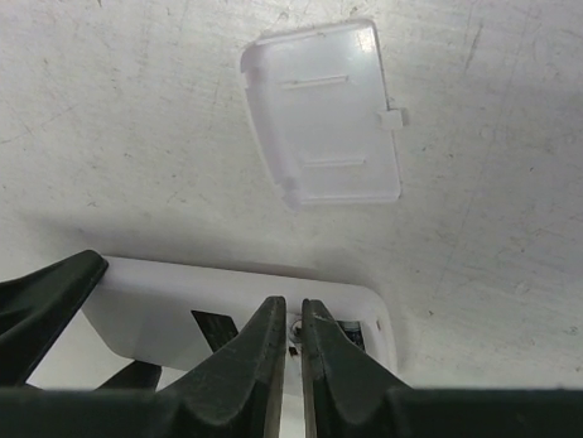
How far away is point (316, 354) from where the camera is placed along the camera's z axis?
0.097 m

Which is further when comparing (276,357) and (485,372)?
(485,372)

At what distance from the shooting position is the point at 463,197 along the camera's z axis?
133 millimetres

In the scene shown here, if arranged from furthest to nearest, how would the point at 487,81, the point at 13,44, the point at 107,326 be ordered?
the point at 107,326
the point at 13,44
the point at 487,81

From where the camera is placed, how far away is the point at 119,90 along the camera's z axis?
0.155 meters

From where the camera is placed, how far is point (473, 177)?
12.9 cm

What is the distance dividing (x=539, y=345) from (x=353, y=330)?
59mm

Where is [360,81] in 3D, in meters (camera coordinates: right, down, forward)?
(0.017, -0.034, 0.125)

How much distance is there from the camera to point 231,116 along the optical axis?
0.146 meters

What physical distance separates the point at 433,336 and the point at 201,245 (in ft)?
0.292

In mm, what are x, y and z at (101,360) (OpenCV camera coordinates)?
(-105, 78, 272)

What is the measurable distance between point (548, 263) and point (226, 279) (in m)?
0.101

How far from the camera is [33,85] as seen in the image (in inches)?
6.58

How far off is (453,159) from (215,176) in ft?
0.243

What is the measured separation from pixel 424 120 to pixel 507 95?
0.020 m

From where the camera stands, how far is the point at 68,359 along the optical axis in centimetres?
28.7

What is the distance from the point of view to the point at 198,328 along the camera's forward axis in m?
0.184

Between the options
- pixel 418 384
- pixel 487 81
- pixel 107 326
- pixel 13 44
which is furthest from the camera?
pixel 107 326

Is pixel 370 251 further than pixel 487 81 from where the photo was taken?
Yes

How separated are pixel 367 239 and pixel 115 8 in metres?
0.097

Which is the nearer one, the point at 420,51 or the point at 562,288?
the point at 420,51

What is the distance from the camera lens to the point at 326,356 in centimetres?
9.4

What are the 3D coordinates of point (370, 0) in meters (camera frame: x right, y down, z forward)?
(0.018, -0.049, 0.113)
